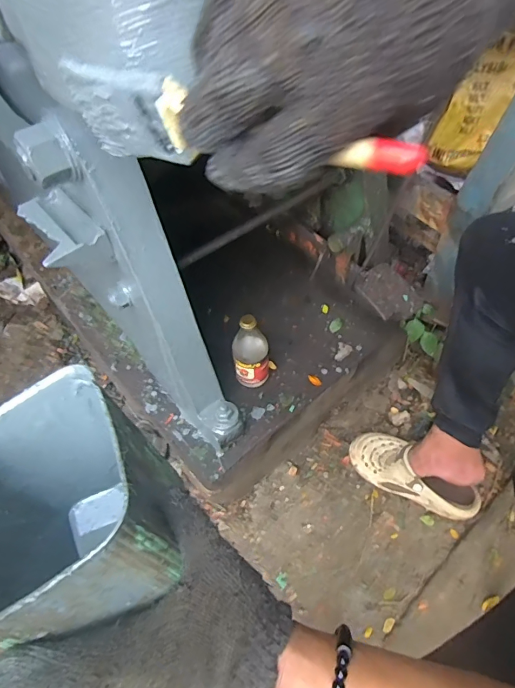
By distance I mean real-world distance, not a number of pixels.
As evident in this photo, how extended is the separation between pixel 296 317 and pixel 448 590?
22.79 inches

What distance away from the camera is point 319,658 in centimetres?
26.7

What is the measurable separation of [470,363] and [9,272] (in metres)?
1.29

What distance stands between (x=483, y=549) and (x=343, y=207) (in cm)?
71.6

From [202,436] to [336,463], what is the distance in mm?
349

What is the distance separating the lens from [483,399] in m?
0.72

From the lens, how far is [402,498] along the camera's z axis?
934 millimetres

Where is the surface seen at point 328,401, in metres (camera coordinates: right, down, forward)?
(0.151, 0.123, 0.906)

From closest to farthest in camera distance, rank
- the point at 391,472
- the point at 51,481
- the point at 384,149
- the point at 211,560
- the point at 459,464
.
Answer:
1. the point at 384,149
2. the point at 211,560
3. the point at 51,481
4. the point at 459,464
5. the point at 391,472

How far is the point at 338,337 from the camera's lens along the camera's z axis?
923 millimetres

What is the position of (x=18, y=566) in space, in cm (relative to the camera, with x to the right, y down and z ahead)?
(-16.7, 15.6, 29.6)

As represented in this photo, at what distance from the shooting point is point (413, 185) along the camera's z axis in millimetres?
949

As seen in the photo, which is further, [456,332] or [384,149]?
[456,332]

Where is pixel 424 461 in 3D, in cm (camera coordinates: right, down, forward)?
(32.7, 23.1, 84.2)

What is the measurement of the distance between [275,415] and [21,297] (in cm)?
96.0

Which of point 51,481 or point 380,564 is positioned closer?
point 51,481

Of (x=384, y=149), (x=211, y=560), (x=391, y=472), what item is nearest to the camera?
(x=384, y=149)

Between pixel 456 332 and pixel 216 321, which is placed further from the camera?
pixel 216 321

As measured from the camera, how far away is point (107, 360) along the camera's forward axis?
96.4 cm

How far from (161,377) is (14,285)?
0.74 m

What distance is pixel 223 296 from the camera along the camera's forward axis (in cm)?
94.7

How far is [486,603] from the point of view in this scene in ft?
2.39

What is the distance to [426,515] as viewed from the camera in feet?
2.95
